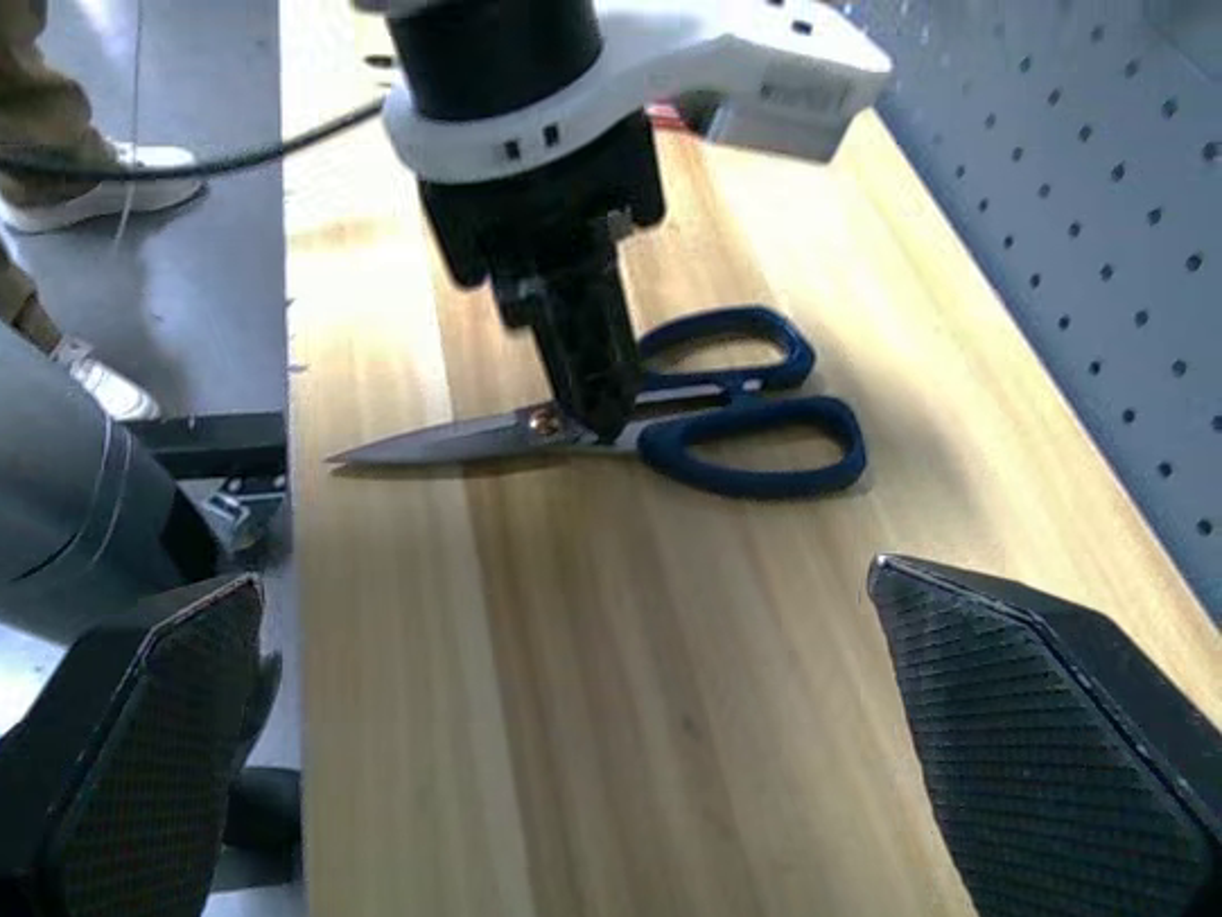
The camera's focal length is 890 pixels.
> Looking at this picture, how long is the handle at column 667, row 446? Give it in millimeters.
around 81 mm
